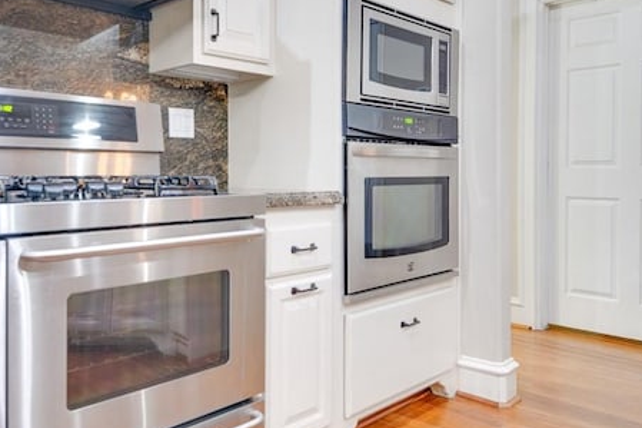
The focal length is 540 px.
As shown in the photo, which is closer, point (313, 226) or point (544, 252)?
point (313, 226)

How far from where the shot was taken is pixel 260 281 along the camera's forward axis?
1.52 metres

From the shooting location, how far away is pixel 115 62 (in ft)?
5.81

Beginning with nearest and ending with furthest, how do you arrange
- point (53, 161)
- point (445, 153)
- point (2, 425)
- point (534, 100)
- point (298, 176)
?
point (2, 425) → point (53, 161) → point (298, 176) → point (445, 153) → point (534, 100)

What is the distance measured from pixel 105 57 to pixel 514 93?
2686 mm

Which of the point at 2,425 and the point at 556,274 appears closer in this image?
the point at 2,425

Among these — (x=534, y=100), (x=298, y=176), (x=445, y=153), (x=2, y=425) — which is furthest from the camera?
(x=534, y=100)

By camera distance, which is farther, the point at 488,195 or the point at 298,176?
the point at 488,195

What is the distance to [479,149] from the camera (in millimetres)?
2430

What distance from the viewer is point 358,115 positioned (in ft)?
6.34

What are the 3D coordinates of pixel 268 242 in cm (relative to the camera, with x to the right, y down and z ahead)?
(-16, 8, 161)

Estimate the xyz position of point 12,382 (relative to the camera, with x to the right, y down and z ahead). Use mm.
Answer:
(-606, 331, 1034)

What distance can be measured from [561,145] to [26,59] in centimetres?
311

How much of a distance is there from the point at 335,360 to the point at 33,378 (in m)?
1.04

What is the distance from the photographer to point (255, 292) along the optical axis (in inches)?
59.2

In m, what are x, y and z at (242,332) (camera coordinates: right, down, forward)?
(-0.22, 0.32, 1.48)

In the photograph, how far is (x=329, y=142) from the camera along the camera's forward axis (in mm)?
1877

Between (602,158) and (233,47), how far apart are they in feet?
8.37

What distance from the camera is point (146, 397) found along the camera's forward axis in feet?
4.16

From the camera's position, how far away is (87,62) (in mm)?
1698

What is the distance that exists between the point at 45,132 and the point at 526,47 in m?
2.98

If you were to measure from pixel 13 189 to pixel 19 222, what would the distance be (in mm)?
184

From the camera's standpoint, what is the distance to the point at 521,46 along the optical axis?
350 cm
